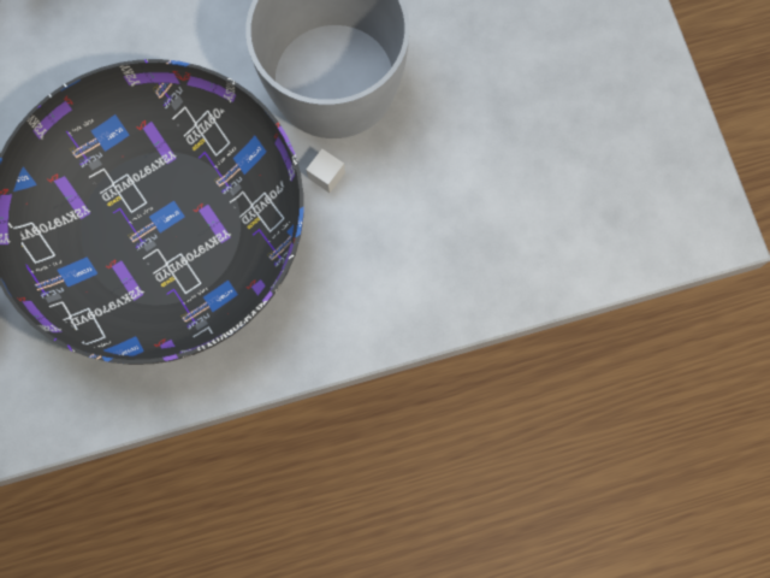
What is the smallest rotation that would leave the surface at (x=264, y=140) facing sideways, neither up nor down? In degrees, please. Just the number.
42
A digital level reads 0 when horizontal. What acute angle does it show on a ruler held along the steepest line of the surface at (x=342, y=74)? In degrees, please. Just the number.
0
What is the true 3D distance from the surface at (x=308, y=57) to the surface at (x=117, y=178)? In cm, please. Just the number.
18.9
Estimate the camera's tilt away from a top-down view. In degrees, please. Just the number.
13
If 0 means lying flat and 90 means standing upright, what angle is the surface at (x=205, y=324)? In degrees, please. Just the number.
34
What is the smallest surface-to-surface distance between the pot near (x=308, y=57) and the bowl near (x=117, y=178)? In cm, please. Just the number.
1.0
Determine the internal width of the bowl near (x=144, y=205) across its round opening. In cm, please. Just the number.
23.3
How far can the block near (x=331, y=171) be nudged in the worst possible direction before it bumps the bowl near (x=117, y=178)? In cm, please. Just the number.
2.1
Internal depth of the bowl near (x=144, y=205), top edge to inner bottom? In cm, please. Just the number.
5.5
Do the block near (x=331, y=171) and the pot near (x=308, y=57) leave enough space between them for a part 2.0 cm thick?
No
